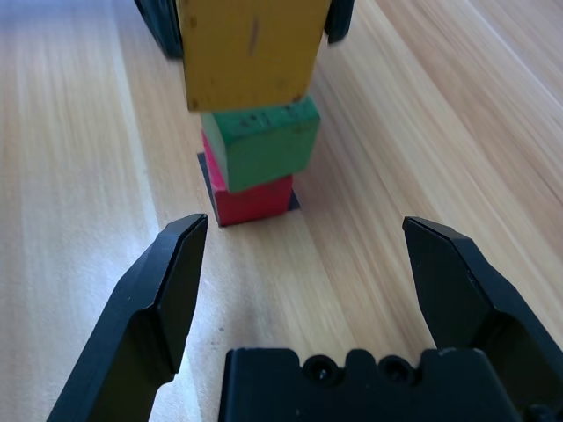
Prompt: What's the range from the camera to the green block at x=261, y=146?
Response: 14.1 cm or so.

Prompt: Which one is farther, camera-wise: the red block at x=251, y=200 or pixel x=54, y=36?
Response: Pixel x=54, y=36, by depth.

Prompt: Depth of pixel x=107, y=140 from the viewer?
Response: It's about 21.7 cm away.

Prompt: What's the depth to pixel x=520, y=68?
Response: About 28.1 cm from the camera.

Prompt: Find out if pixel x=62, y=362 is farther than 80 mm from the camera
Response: yes

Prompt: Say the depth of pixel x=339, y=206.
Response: About 20.9 cm from the camera.

